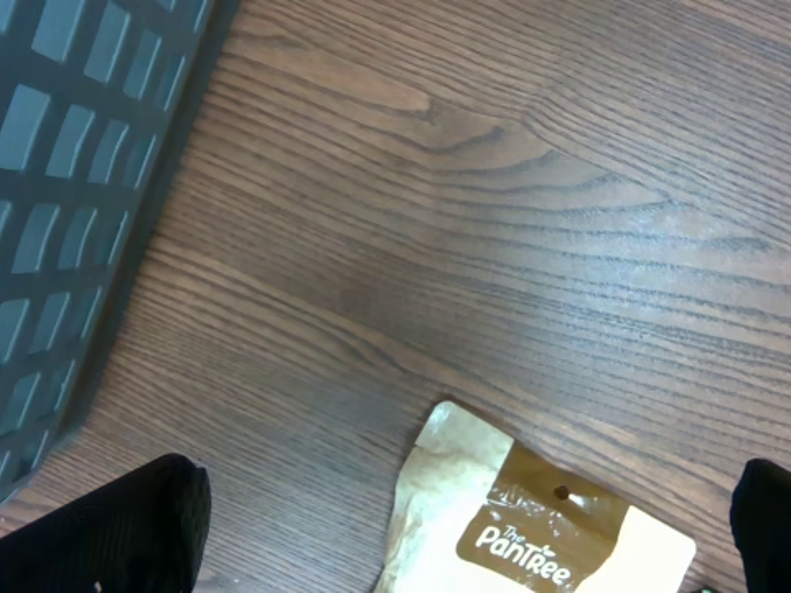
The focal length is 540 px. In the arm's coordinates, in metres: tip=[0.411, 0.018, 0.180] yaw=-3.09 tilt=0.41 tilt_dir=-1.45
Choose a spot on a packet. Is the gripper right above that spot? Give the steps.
Packet: pixel (505, 526)
Going straight down, the gripper lands at: (467, 347)
Error right in the picture ~ 0.021 m
Error up in the picture ~ -0.086 m
Picture right, in the arm's axes = (cos(yaw), sin(yaw)) = (cos(-3.09), sin(-3.09)) = (-0.999, -0.052)
Picture up, in the arm's axes = (-sin(yaw), cos(yaw)) = (0.052, -0.999)
Move = error right * picture right + error up * picture up = 0.021 * (-0.999, -0.052) + (-0.086) * (0.052, -0.999) = (-0.025, 0.085) m
Goal = tip + move = (0.411, 0.018) + (-0.025, 0.085) = (0.386, 0.103) m
Length of the move = sqrt((-0.025)**2 + 0.085**2) = 0.089 m
Lined up (within 0.02 m)? 0.089 >= 0.02, so no
